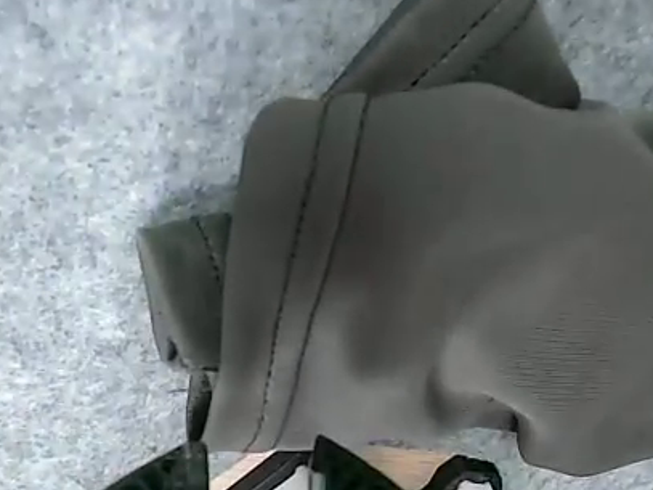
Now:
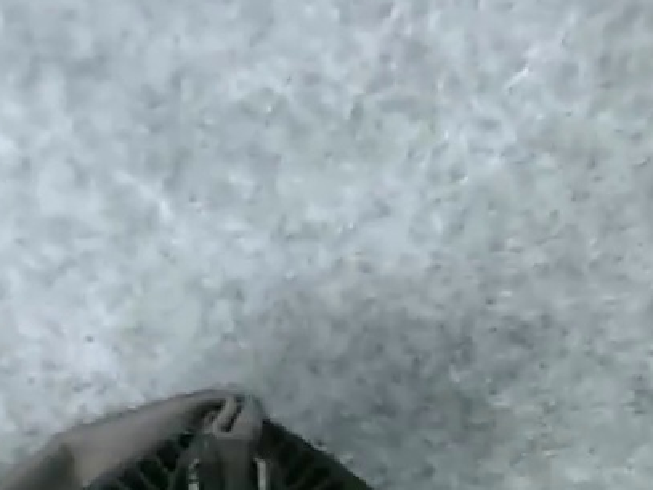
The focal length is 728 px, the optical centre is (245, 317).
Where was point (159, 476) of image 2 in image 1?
on the gripper
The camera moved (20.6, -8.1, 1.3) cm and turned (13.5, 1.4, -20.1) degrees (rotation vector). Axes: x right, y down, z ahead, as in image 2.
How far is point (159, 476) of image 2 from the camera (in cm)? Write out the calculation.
In image 1: it moves with the camera, so can't triangulate
Depth by eye ≈ 11.3 cm
